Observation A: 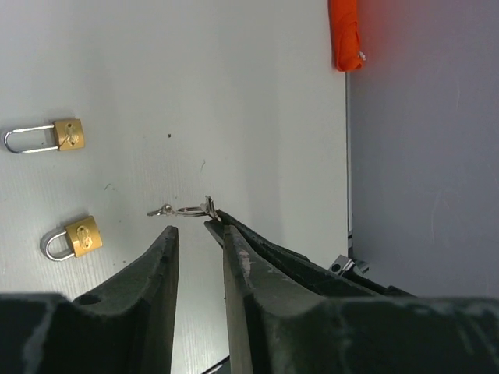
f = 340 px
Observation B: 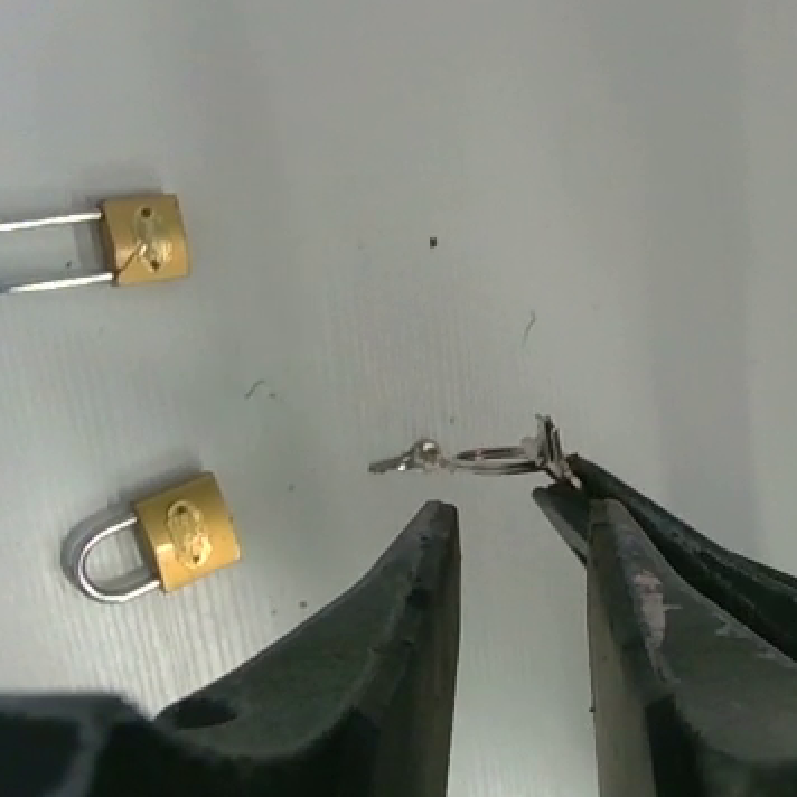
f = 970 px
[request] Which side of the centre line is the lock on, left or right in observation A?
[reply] left
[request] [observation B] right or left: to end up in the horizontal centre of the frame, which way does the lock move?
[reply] right
